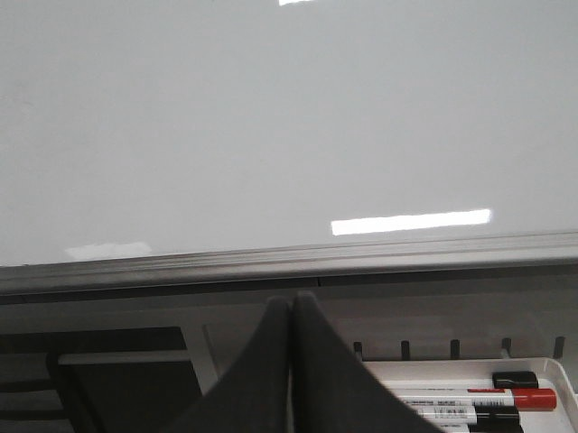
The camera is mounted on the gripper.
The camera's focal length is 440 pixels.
Aiming the tool tip at the marker seen at (x=526, y=399) without moving forward requires 18 centimeters to the right and 19 centimeters down.
For the fingertips to be even with the marker seen at (x=526, y=399), the arm must advance 17 centimeters.
